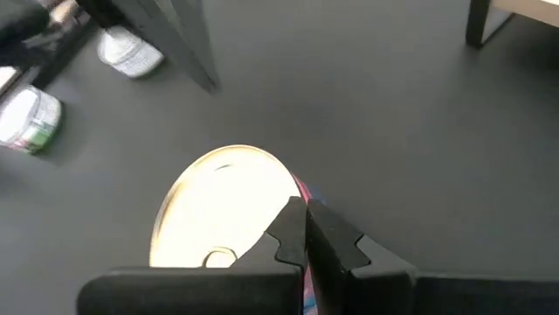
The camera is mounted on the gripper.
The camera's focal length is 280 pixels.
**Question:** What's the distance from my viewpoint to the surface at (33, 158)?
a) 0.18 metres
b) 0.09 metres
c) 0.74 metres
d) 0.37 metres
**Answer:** d)

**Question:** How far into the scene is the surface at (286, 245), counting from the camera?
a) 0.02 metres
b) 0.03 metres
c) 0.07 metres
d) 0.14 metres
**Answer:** c)

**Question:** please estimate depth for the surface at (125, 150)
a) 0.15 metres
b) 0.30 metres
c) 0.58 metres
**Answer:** b)

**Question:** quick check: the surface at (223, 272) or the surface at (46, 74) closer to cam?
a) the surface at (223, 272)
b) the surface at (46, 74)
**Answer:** a)

